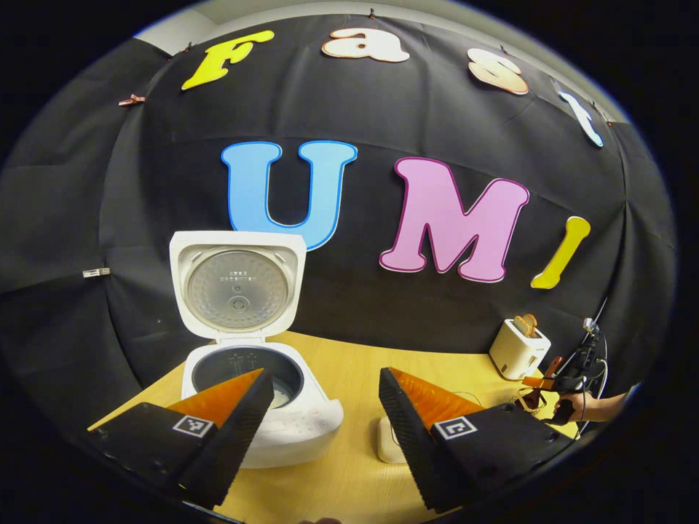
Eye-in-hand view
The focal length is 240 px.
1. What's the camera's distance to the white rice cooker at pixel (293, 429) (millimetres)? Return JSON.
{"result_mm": 220}
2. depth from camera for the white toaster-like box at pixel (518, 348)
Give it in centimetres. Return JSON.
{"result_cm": 52.9}
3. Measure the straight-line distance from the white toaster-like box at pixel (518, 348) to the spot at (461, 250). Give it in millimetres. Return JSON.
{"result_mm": 408}
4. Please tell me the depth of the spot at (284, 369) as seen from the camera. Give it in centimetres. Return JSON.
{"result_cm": 41.5}
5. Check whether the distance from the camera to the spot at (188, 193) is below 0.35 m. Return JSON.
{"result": false}
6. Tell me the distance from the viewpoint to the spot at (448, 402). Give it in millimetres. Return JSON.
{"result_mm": 90}
